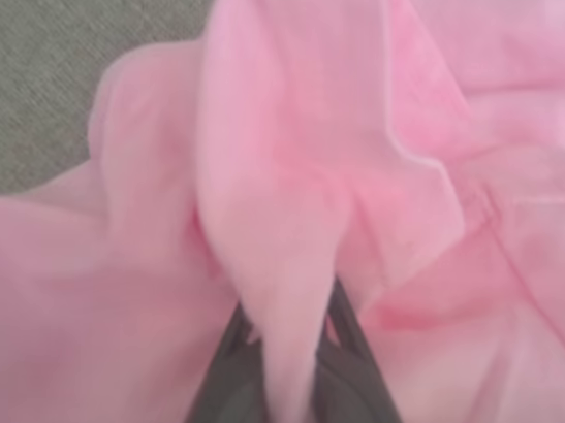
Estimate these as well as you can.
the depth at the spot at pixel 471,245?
~142 millimetres

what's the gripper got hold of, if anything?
a fold of pink fabric

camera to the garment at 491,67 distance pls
~153 millimetres

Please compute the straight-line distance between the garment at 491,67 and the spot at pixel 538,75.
~15 millimetres

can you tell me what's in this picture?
a close-up of crumpled fabric spread over a grey textured surface, with a fold of it pulled up between two dark gripper fingers.

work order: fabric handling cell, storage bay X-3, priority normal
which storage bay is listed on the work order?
bay X-3

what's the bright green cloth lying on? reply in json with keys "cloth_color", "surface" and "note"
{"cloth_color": "pink", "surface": "grey, textured surface", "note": "the cloth is pink, not bright green"}

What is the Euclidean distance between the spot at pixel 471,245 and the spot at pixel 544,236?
~22 millimetres

